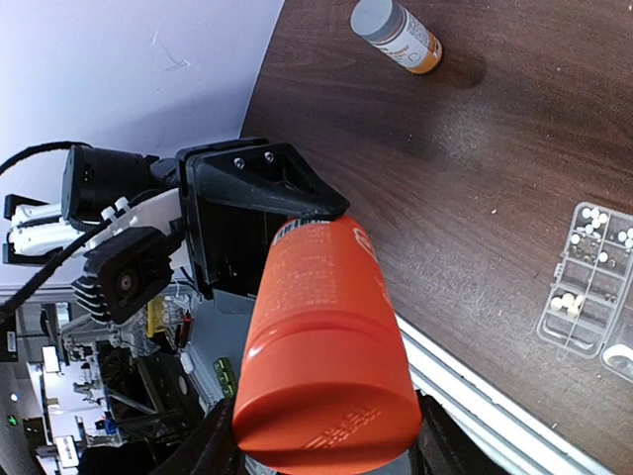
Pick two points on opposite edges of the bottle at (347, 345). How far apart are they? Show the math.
Actual size ≈ 4.4 cm
Opposite edges: (246, 345), (403, 345)
Apparent size = 403 - 246 = 157 px
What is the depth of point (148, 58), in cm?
51.4
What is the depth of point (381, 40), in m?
0.287
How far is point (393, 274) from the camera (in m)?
0.389
